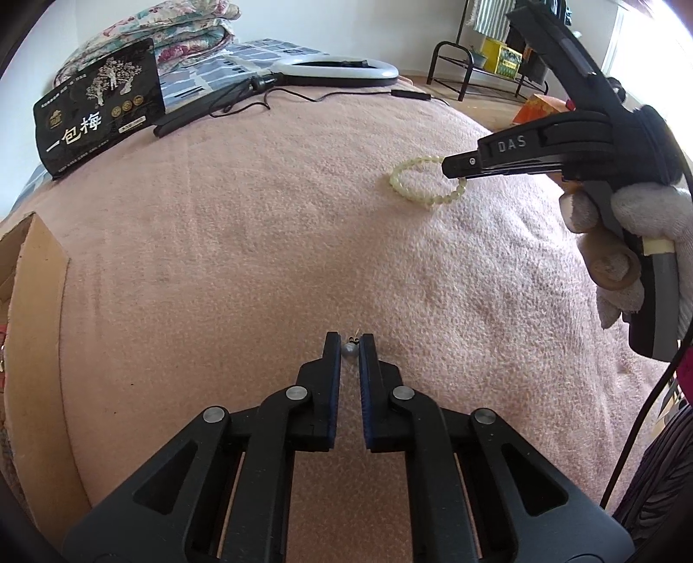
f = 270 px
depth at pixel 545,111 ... 97 cm.
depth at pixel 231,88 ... 30 cm.
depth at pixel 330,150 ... 24 cm.
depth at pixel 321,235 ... 18 cm.
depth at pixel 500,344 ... 14 cm.
